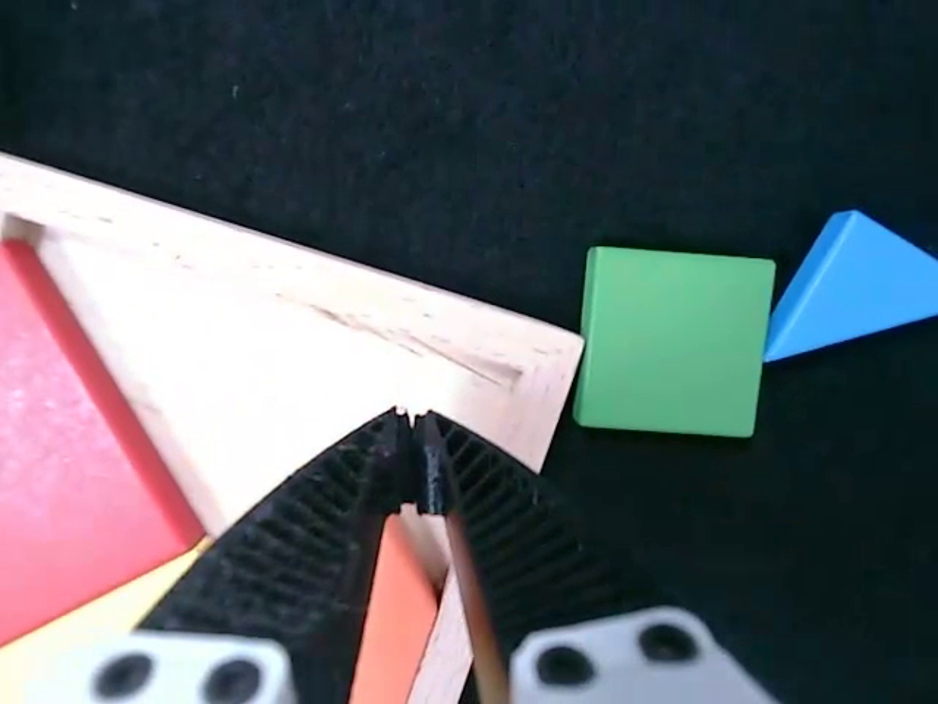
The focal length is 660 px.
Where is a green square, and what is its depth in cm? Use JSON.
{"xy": [673, 342], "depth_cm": 13.1}
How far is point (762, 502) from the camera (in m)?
0.145
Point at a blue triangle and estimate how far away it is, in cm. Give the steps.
Location: (850, 286)
Edges: (826, 222), (858, 336)
Span in pixels = √((858 − 826)² + (336 − 222)²) = 118 px
True span ≈ 2.4 cm
Depth = focal length × true span ÷ span in pixels = 660 × 2.4 ÷ 118 = 13.4 cm
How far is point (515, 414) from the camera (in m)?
0.133
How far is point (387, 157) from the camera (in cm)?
13.4
